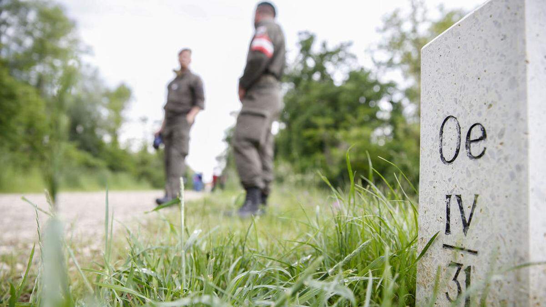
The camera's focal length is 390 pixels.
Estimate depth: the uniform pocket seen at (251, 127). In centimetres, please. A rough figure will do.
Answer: Roughly 340 centimetres.
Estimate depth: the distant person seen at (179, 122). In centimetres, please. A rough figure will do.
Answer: Roughly 424 centimetres.
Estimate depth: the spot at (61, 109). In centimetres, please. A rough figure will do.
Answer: Roughly 74 centimetres.
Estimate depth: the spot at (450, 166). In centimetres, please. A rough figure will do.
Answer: Roughly 127 centimetres.
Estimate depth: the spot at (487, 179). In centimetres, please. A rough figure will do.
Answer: Roughly 116 centimetres.
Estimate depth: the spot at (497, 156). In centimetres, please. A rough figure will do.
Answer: Roughly 114 centimetres.
